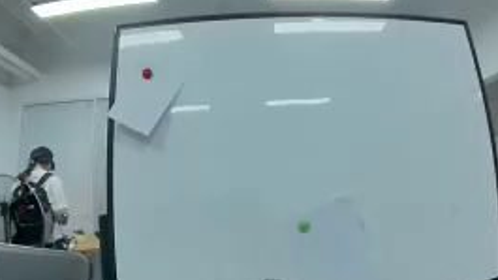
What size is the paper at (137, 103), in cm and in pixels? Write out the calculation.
Physical size ~ 18.0 cm
Endpoints: (126, 126), (155, 67)
Size in the image = sqrt((155 - 126)**2 + (126 - 67)**2) = 66 px
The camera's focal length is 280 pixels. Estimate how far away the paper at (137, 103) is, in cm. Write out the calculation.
Depth = focal length * physical size / size in the image = 280 * 18.0 / 66 = 76.4 cm
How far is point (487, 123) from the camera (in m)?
0.76
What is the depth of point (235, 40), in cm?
77.4
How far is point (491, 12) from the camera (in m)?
3.10
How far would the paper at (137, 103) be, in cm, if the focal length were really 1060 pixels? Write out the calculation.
Depth = focal length * physical size / size in the image = 1060 * 18.0 / 66 = 289.1 cm
